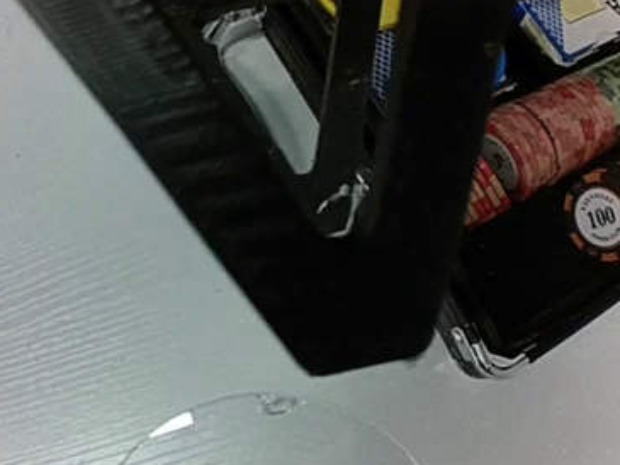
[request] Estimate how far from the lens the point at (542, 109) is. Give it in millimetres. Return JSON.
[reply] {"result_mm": 227}
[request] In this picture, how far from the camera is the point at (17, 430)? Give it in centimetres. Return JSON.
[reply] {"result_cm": 22.0}
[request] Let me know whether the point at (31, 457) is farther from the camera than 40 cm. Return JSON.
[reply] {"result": false}
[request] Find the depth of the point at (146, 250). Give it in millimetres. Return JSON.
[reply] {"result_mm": 246}
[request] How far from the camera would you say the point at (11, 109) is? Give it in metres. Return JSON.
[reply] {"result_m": 0.261}
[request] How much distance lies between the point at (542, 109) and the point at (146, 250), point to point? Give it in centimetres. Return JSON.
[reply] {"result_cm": 17.9}
